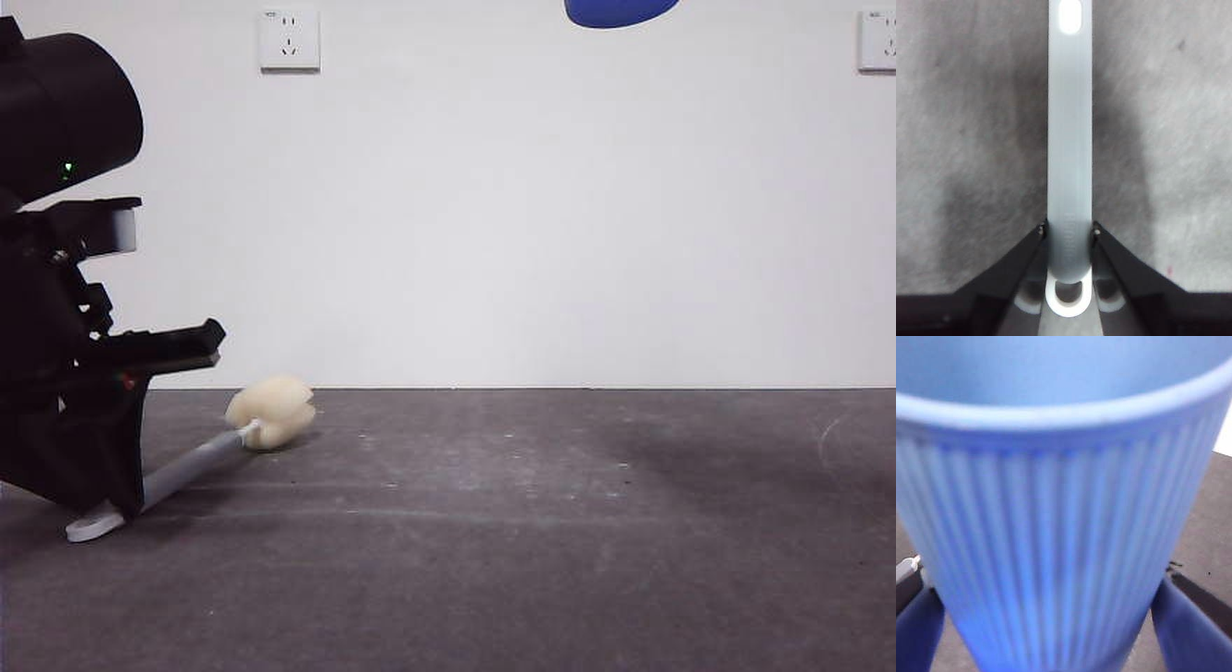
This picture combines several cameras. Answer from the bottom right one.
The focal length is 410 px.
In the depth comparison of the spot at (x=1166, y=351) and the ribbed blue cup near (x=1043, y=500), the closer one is the ribbed blue cup near (x=1043, y=500).
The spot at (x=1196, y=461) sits 67 millimeters from the camera.
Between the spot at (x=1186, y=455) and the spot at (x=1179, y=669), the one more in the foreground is the spot at (x=1186, y=455).
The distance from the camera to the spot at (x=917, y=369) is 94 millimeters.
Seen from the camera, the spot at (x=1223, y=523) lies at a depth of 597 millimeters.
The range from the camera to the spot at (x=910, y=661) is 97 millimeters.
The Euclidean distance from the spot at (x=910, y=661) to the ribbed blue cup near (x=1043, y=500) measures 62 millimeters.
